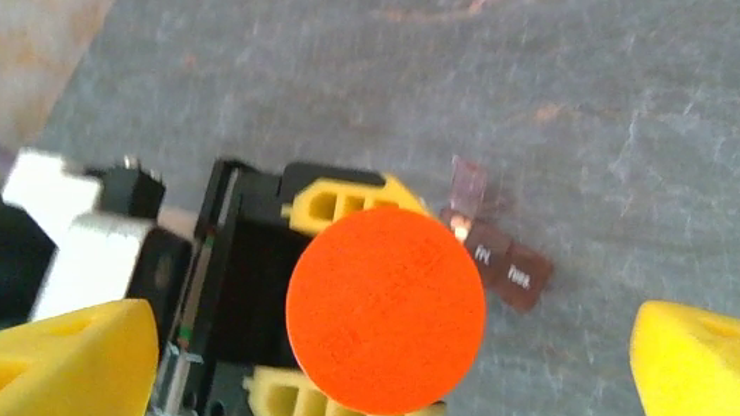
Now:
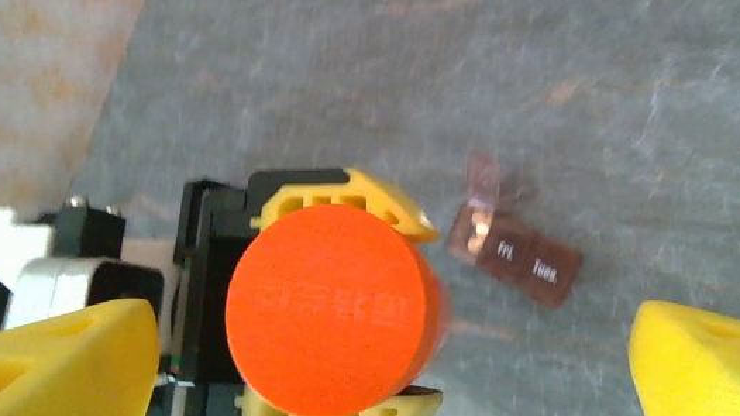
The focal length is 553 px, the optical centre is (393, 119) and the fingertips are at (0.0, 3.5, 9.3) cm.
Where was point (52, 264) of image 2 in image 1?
[103, 220]
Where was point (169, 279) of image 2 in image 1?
[193, 254]
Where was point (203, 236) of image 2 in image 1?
[230, 216]
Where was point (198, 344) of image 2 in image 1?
[211, 322]
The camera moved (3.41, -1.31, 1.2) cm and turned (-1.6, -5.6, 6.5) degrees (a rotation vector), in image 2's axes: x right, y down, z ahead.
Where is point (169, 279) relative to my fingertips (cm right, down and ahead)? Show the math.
Match in image 1: (193, 254)
Lens distortion: small
With the camera's turn undone = (193, 254) rotated by (1.6, 5.6, -6.5) degrees = (268, 252)
Shift in x = 268 - 169 = 99 px
Pixels from centre = 268 - 393 = -125 px
Depth = (focal length * move right - pixels from centre * move ahead) / shift = (553 * 3.41 - (-125) * 1.2) / 99 = (1885.73 - (-150)) / 99 = 2035.73 / 99 = 20.6 cm
Right of the camera = (x - centre x) * depth / focal length = (169 - 393) * 20.6 / 553 = -8.3 cm
Down from the camera = (y - centre y) * depth / focal length = (279 - 119) * 20.6 / 553 = 6.0 cm
From the fingertips = (right, down, depth) - fingertips = (-8.3, 6.0, 20.6) - (0.0, 3.5, 9.3) = (-8.3, 2.5, 11.3) cm
Is that point where the fingertips would close? no
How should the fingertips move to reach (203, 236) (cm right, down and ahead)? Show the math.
Match in image 1: (230, 216)
Lens distortion: small
With the camera's turn undone = (230, 216) rotated by (1.6, 5.6, -6.5) degrees = (299, 212)
Shift in x = 299 - 203 = 96 px
Pixels from centre = 299 - 393 = -94 px
Depth = (focal length * move right - pixels from centre * move ahead) / shift = (553 * 3.41 - (-94) * 1.2) / 96 = (1885.73 - (-112.8)) / 96 = 1998.53 / 96 = 20.8 cm
Right of the camera = (x - centre x) * depth / focal length = (203 - 393) * 20.8 / 553 = -7.1 cm
Down from the camera = (y - centre y) * depth / focal length = (236 - 119) * 20.8 / 553 = 4.4 cm
From the fingertips = (right, down, depth) - fingertips = (-7.1, 4.4, 20.8) - (0.0, 3.5, 9.3) = (-7.1, 0.9, 11.5) cm
Is that point where the fingertips would close? no
